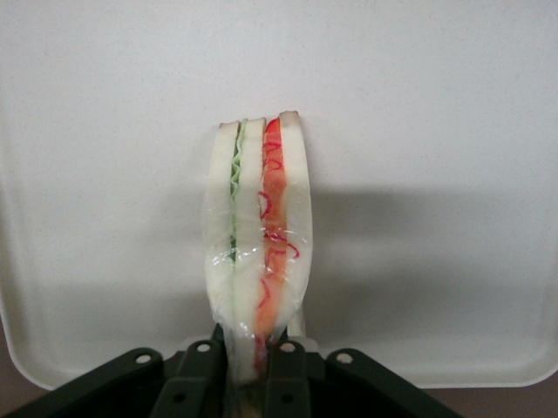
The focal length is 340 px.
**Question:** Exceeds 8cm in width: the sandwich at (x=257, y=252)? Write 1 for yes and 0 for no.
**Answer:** 0

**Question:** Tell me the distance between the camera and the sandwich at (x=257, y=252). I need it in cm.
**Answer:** 14.4

